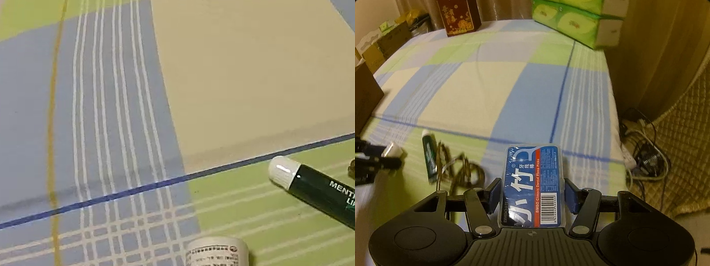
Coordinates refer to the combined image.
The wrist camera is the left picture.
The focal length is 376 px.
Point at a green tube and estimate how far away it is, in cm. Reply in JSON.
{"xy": [348, 206], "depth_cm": 18.5}
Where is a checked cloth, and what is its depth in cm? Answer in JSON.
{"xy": [238, 59], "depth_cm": 25.0}
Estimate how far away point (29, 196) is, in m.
0.201
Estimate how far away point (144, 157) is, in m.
0.213
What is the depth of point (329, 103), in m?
0.232
